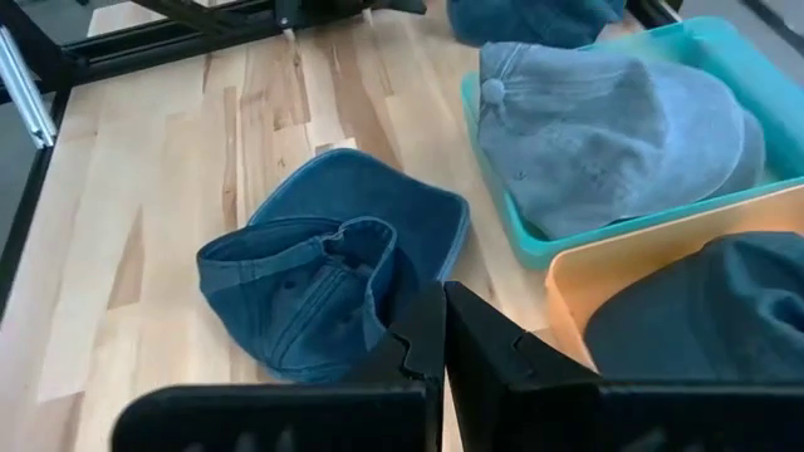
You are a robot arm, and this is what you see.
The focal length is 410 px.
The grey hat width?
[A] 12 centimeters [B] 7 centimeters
A

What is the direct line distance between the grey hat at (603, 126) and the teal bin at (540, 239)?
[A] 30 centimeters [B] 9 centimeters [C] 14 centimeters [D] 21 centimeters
B

